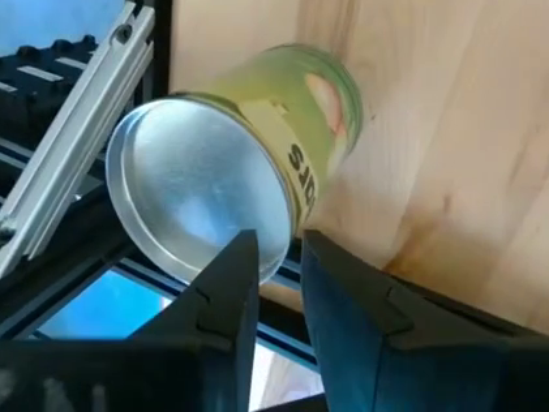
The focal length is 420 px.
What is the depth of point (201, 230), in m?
0.141
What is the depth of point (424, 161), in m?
0.191
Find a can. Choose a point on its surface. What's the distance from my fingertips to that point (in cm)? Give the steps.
Where the fingertips would meet: at (288, 246), depth ≈ 10.9 cm
Can: at (226, 153), depth ≈ 12.1 cm
Ahead = object depth - fingertip depth = 12.1 - 10.9 = 1.2 cm
Right of the fingertips ≈ -1.7 cm
Down from the fingertips ≈ -2.5 cm
Distance = √(ahead² + right² + down²) = √(1.2² + (-1.7)² + (-2.5)²) = 3.3 cm
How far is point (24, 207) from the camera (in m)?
0.190
